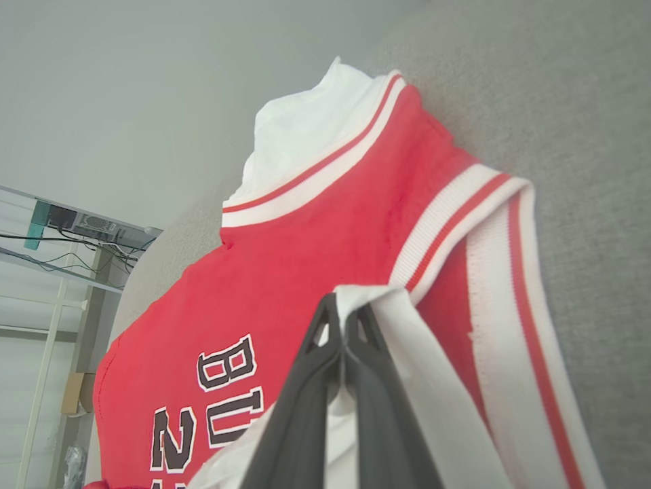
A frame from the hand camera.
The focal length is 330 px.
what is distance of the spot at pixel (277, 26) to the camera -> 45.2 cm or so.
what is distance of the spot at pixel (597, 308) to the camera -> 7.5 cm or so.
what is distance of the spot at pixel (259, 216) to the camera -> 19.2 cm or so.
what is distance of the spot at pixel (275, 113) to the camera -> 20.3 cm or so.
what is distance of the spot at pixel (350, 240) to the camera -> 14.2 cm or so.
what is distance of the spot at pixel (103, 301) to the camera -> 186.0 cm or so.
